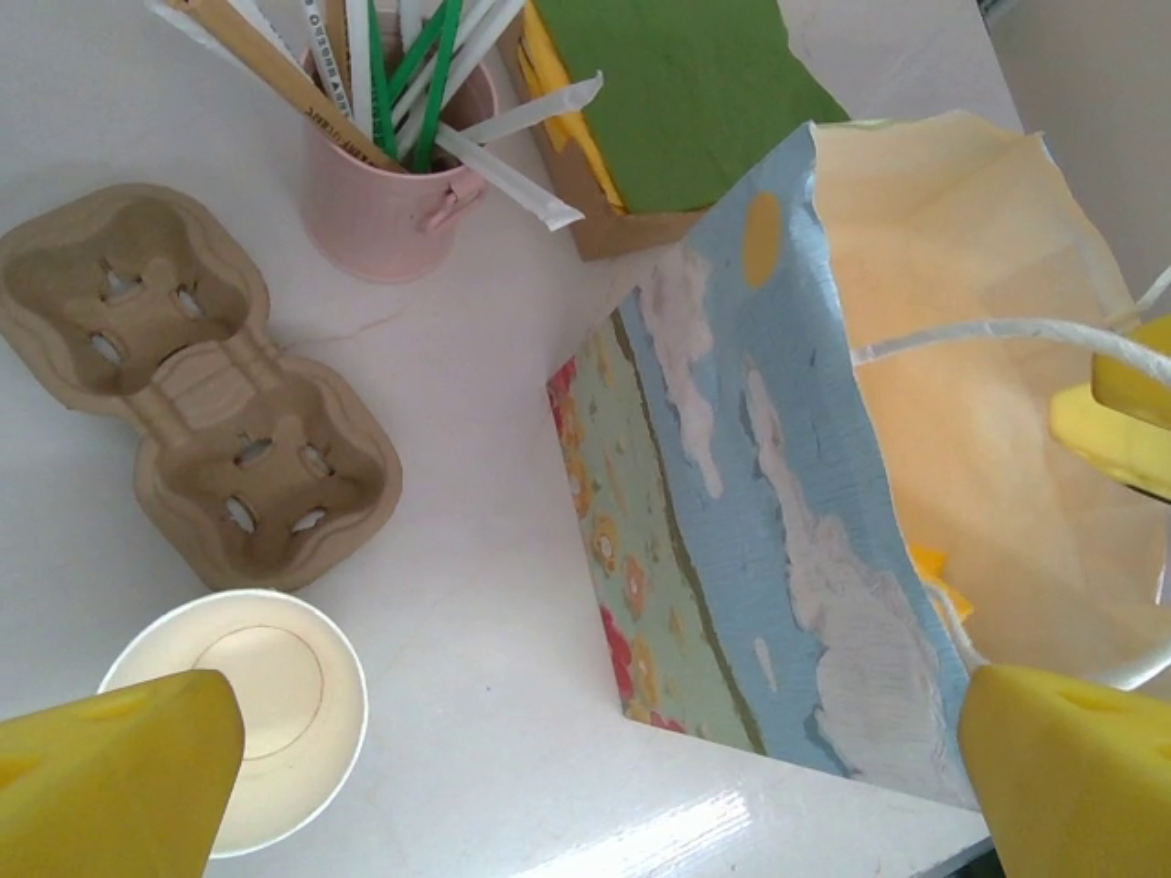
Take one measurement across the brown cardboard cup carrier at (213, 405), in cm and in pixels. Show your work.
Actual size ≈ 21.0 cm
Endpoints: (56, 211), (339, 560)
Size in pixels = √((339 - 56)² + (560 - 211)²) = 449 px
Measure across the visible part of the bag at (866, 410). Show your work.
Actual size ≈ 19.8 cm
Endpoints: (801, 128), (957, 804)
Size in pixels = √((957 - 801)² + (804 - 128)²) = 694 px
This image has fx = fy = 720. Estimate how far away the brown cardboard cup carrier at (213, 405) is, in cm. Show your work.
Depth = focal length · actual size / size in pixels = 720 · 21.0 / 449 = 33.7 cm
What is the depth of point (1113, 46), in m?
0.684
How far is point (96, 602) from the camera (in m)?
0.344
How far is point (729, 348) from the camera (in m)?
0.256
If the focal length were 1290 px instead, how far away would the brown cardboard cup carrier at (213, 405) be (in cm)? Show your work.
Depth = focal length · actual size / size in pixels = 1290 · 21.0 / 449 = 60.3 cm
